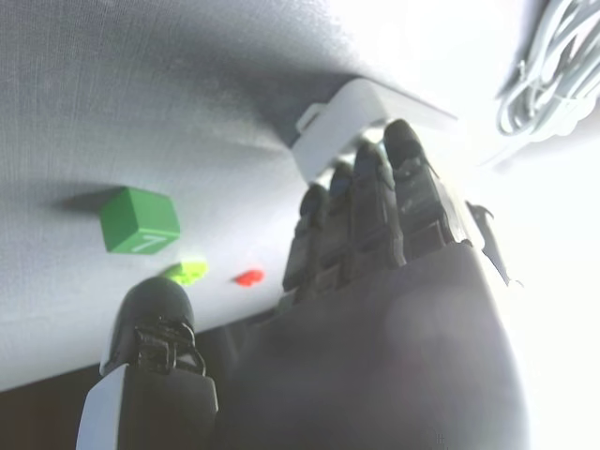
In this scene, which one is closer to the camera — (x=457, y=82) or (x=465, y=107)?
(x=457, y=82)

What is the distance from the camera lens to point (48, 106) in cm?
11.3

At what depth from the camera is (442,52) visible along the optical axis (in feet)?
0.589

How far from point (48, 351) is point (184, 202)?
0.353 metres

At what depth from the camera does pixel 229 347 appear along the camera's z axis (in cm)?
77.4

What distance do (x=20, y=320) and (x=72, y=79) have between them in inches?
10.82

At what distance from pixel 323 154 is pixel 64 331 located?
0.371m

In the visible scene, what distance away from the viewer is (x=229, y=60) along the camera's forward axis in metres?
0.129

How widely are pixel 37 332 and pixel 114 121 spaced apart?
309 mm

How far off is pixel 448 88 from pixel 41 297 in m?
0.359

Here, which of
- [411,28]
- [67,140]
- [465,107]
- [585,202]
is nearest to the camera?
[67,140]

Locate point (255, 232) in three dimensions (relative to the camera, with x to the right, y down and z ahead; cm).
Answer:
(-6.3, -0.1, 30.9)

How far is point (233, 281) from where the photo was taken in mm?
449

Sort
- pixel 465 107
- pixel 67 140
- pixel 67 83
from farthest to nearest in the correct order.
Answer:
1. pixel 465 107
2. pixel 67 140
3. pixel 67 83

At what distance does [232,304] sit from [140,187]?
44.8 centimetres

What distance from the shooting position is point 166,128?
0.484ft

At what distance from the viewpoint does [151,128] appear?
0.144 metres

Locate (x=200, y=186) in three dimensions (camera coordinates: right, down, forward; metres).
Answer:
(-0.077, -0.031, 0.200)

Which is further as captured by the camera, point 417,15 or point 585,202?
point 585,202

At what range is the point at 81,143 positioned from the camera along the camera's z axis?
0.134 meters

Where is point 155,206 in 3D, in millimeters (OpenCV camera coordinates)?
(-96, -16, 180)

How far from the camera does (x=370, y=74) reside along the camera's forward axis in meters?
0.171

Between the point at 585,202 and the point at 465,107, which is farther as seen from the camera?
the point at 585,202
